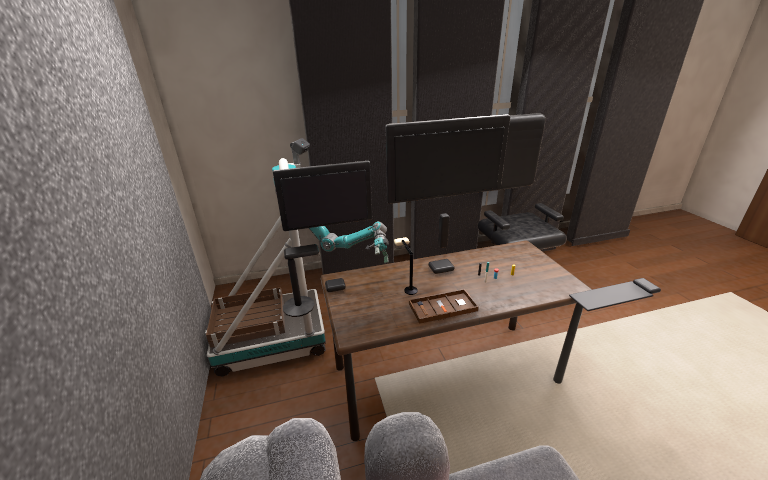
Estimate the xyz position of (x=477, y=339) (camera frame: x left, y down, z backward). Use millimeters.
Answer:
(-749, 797, -2910)

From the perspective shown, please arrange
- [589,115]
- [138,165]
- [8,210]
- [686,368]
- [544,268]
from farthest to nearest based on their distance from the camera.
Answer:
1. [589,115]
2. [686,368]
3. [544,268]
4. [138,165]
5. [8,210]

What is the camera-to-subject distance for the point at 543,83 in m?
3.131

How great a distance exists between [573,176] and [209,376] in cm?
423.8

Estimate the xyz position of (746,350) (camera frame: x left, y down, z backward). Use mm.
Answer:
(-2728, 832, -2734)

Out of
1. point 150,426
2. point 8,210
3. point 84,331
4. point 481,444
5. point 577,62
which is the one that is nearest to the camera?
point 8,210

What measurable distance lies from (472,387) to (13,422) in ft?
7.480

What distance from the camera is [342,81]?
2692mm

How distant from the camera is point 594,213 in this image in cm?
399.5

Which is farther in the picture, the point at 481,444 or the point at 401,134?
the point at 481,444

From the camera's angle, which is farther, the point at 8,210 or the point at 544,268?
the point at 544,268

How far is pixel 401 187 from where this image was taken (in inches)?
79.19

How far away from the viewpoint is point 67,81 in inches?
54.26

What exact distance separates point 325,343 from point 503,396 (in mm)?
1340

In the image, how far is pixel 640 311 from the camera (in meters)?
3.160

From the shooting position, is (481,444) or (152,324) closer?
(152,324)

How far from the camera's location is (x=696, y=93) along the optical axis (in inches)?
165.71

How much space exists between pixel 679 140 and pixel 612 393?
369.3 centimetres

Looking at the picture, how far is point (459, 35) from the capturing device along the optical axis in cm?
276.6

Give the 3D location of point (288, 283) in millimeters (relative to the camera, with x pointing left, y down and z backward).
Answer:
(961, 438, -3654)

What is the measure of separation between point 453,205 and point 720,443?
7.877 feet

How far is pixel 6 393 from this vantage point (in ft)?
2.962

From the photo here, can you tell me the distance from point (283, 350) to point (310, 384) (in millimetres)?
317
